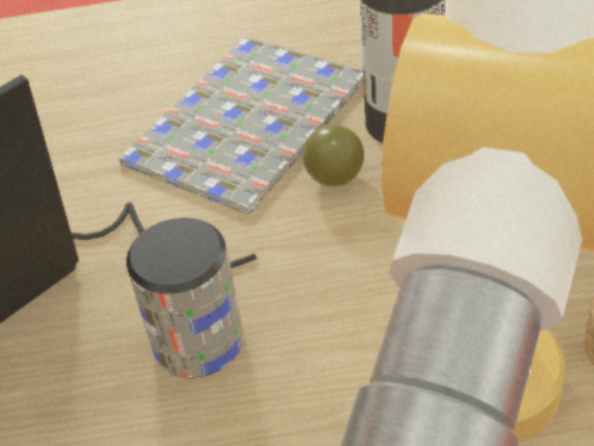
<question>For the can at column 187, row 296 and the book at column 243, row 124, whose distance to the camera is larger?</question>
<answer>Farther: the book</answer>
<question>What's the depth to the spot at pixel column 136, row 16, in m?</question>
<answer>It's roughly 1.119 metres from the lens.</answer>
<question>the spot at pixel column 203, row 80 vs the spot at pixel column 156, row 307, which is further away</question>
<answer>I think the spot at pixel column 203, row 80.</answer>
